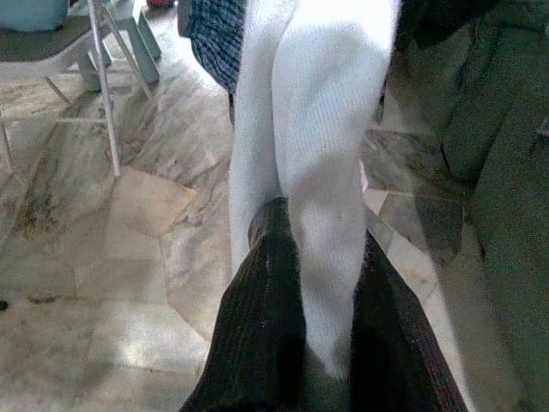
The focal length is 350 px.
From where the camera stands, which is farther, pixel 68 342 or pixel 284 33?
pixel 68 342

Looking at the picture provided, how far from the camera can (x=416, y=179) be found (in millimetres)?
1033

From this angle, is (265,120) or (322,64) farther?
(265,120)

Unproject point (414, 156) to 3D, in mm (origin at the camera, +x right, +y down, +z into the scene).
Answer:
(440, -139, 1091)

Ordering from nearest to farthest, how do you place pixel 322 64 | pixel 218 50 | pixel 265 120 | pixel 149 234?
pixel 322 64
pixel 265 120
pixel 218 50
pixel 149 234

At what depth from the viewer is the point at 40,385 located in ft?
2.54

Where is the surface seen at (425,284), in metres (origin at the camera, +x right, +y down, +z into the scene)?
(0.365, 0.203, 0.841)

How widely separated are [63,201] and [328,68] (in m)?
1.21

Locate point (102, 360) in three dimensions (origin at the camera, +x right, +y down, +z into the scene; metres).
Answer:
(-0.393, 0.366, 0.789)

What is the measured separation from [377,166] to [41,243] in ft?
3.31

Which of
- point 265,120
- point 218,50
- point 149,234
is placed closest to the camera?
point 265,120

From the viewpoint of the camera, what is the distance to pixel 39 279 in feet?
2.99

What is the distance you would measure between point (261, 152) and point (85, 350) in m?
0.91

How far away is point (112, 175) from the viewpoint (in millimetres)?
1140

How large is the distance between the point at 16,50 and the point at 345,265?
115.3 cm

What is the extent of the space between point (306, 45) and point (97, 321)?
948 mm

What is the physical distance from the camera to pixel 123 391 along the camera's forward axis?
74.5 centimetres

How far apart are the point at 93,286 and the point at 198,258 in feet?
0.90

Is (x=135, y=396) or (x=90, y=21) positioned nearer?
(x=135, y=396)

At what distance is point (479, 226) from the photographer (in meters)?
0.83

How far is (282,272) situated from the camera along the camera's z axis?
0.06m

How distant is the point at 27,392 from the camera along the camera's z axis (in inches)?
30.19

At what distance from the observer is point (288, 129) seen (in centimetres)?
6.6
